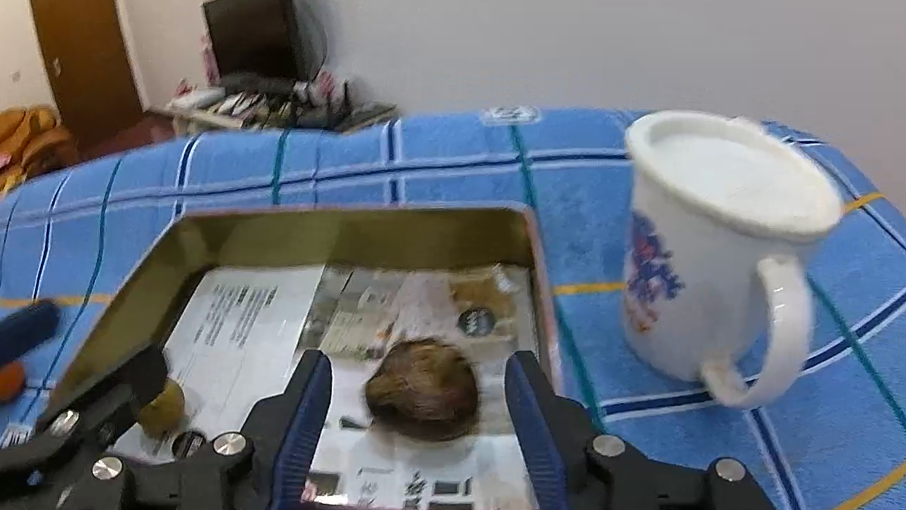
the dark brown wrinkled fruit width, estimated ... 1.7 in.
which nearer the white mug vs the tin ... The white mug.
